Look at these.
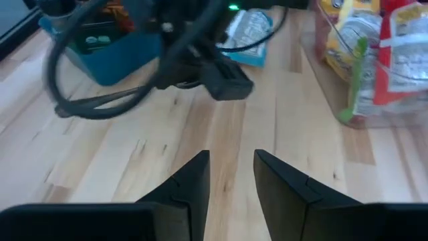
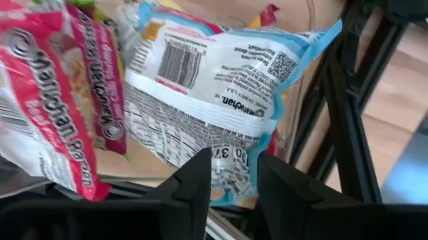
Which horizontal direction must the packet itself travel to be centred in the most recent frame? Right
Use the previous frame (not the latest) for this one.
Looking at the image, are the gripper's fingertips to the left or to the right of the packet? Left
